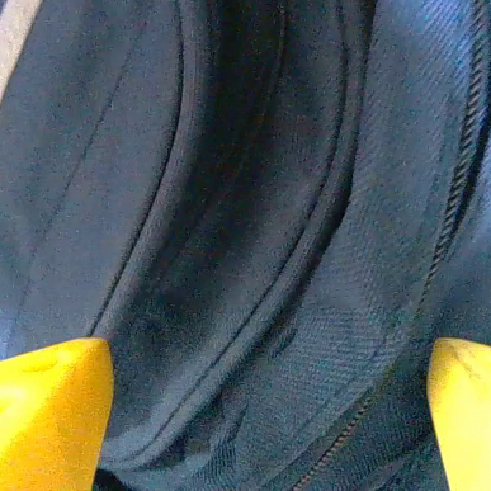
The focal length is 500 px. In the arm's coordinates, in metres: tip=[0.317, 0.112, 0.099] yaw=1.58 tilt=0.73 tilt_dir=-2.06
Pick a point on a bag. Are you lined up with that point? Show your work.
Bag: at (402, 138)
Going straight down, the gripper lands at: (291, 351)
Offset right in the image ≈ 0.021 m
Offset up in the image ≈ 0.043 m
Image right, in the arm's axes = (cos(yaw), sin(yaw)) = (cos(1.58), sin(1.58)) = (-0.009, 1.000)
Image up, in the arm's axes = (-sin(yaw), cos(yaw)) = (-1.000, -0.009)
Move = offset right × image right + offset up × image up = 0.021 × (-0.009, 1.000) + 0.043 × (-1.000, -0.009) = (-0.043, 0.021) m
New position = tip + move = (0.317, 0.112) + (-0.043, 0.021) = (0.274, 0.133) m
Length of the move = √((-0.043)² + 0.021²) = 0.048 m
Lined up (within 0.02 m)? 0.048 ≥ 0.02, so no
